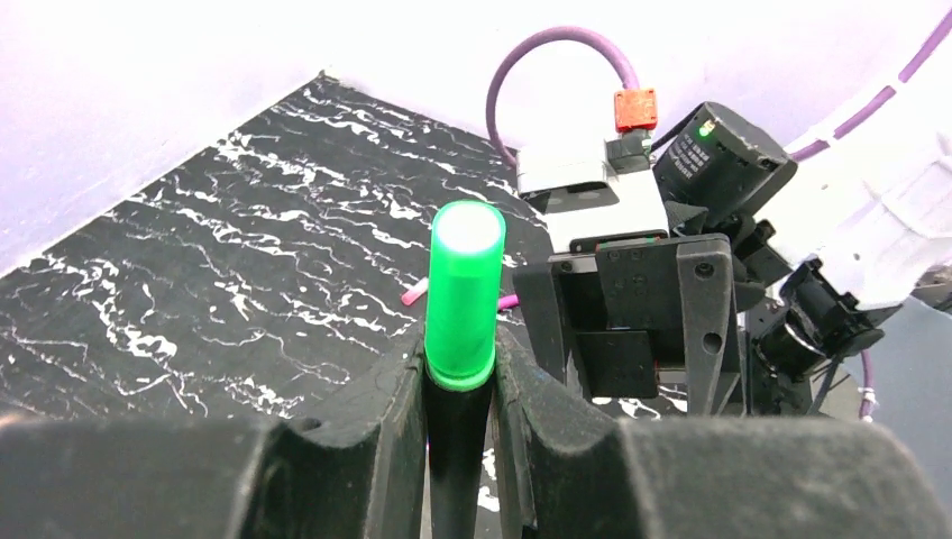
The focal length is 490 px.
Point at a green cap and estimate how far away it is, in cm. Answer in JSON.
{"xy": [467, 240], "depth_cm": 9.6}
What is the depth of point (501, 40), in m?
0.733
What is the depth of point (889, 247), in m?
0.400
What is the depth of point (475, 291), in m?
0.099
